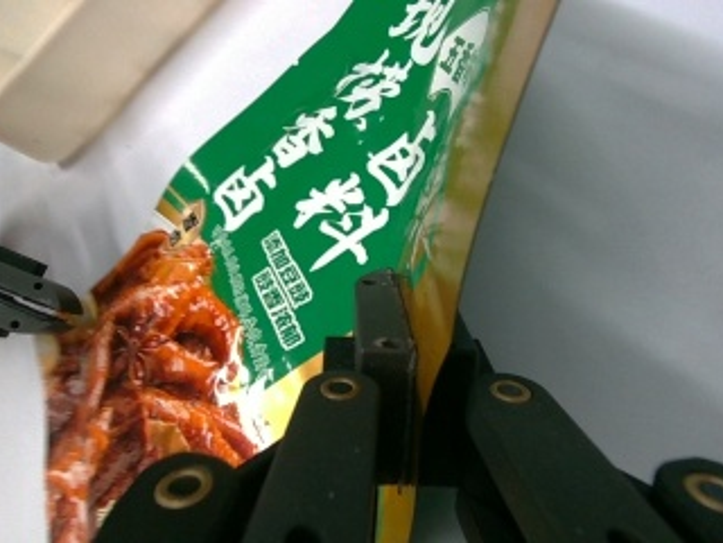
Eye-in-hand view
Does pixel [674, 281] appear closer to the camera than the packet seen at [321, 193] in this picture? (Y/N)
Y.
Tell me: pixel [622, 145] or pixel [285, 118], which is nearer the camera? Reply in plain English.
The closer one is pixel [622, 145].
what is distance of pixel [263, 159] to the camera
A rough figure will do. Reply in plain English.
It's roughly 16 centimetres from the lens.
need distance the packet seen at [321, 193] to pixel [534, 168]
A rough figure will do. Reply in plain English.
Roughly 6 centimetres.
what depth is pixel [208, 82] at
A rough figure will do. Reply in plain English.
Looks like 24 centimetres.
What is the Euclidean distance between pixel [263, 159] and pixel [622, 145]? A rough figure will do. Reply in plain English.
They're about 11 centimetres apart.
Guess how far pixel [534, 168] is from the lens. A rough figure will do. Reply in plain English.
Close to 13 centimetres.
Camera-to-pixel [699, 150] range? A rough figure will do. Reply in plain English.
Estimated at 12 centimetres.
